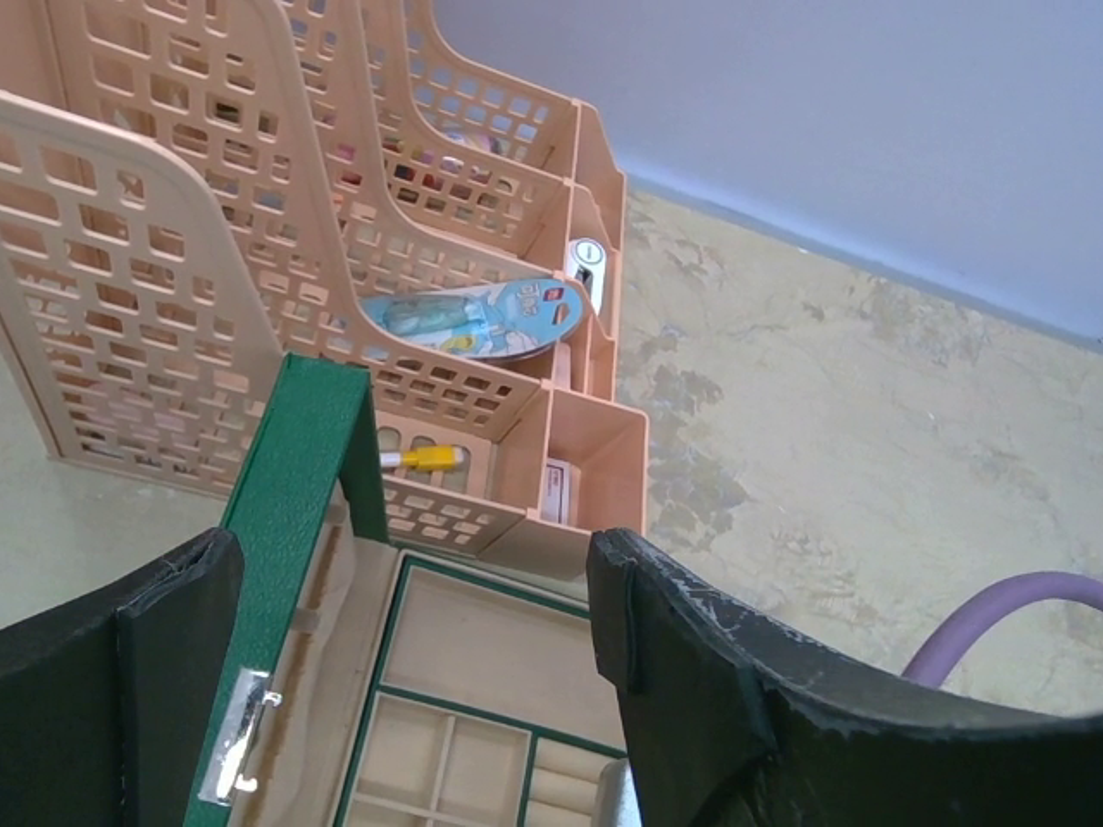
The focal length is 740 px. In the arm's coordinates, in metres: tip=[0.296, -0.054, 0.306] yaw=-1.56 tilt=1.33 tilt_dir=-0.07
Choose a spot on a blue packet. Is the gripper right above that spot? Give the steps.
Blue packet: pixel (490, 319)
Going straight down, the gripper lands at: (307, 683)
Error right in the picture ≈ 0.090 m
Error up in the picture ≈ 0.214 m
Picture right, in the arm's axes = (cos(yaw), sin(yaw)) = (cos(-1.56), sin(-1.56)) = (0.011, -1.000)
Picture up, in the arm's axes = (-sin(yaw), cos(yaw)) = (1.000, 0.011)
Move = error right × picture right + error up × picture up = 0.090 × (0.011, -1.000) + 0.214 × (1.000, 0.011) = (0.215, -0.088) m
Target = tip + move = (0.296, -0.054) + (0.215, -0.088) = (0.511, -0.142) m
Distance to move = √(0.215² + (-0.088)²) = 0.232 m
Lined up (within 0.02 m)? 0.232 ≥ 0.02, so no
